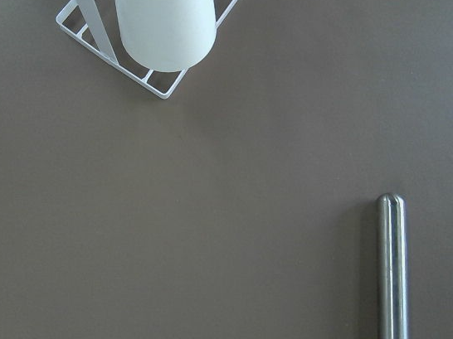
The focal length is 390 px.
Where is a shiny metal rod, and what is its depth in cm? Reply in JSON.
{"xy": [392, 241], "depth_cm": 34.8}
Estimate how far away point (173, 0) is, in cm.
23.1
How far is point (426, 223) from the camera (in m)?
0.368
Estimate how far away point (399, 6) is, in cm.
40.4
